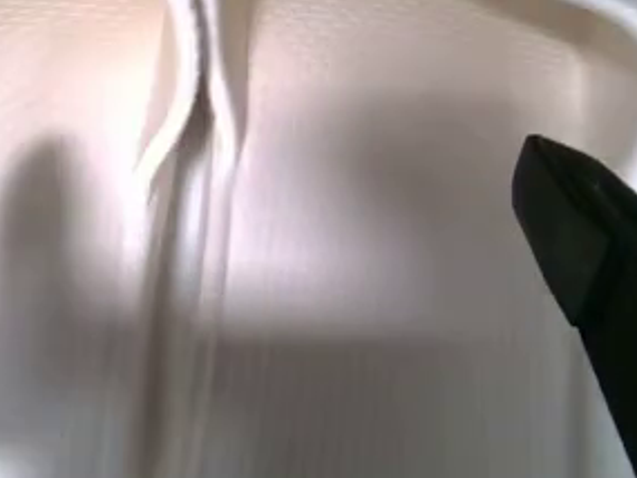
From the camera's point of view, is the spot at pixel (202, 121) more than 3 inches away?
Yep
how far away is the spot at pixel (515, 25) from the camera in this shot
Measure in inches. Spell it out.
Six inches
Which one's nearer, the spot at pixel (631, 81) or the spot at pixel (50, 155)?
The spot at pixel (50, 155)
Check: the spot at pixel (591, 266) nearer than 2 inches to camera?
Nope
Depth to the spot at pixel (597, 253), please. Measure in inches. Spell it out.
Four inches
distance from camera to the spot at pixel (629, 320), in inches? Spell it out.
Four inches
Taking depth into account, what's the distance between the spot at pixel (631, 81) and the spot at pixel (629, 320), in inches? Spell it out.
Three inches
